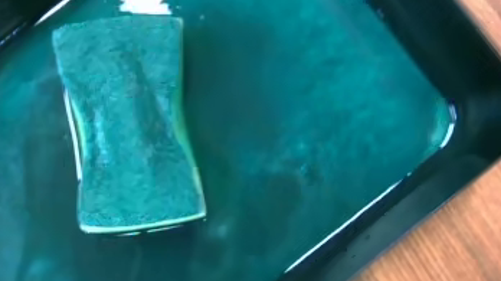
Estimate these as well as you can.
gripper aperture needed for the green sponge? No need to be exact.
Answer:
5cm.
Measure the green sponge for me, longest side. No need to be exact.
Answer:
9cm.
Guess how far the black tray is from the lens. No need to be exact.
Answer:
20cm.
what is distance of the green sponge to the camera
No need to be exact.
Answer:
20cm.
